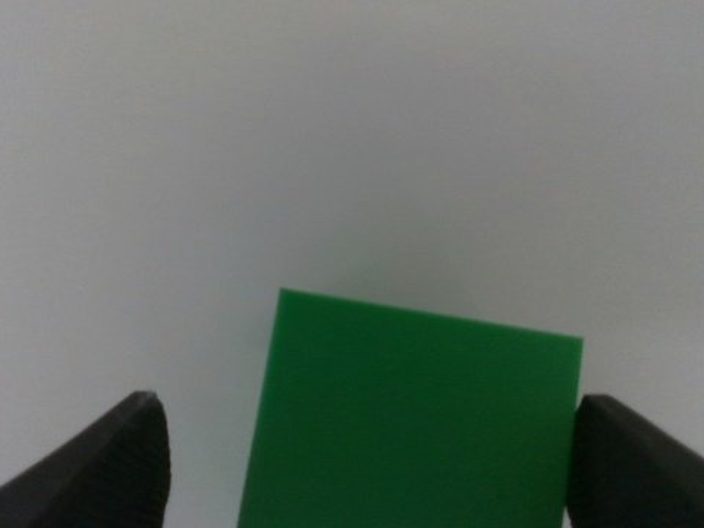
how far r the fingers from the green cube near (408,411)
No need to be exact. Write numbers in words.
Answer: thirteen millimetres
